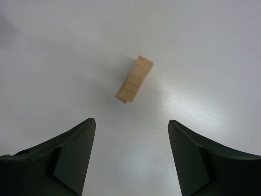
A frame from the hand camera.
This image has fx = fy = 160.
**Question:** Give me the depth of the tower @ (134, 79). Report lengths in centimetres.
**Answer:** 28.7 centimetres.

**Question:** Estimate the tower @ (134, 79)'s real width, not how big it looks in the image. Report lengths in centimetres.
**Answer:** 2.8 centimetres.

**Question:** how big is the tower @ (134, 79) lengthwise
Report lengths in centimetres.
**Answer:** 9.1 centimetres.

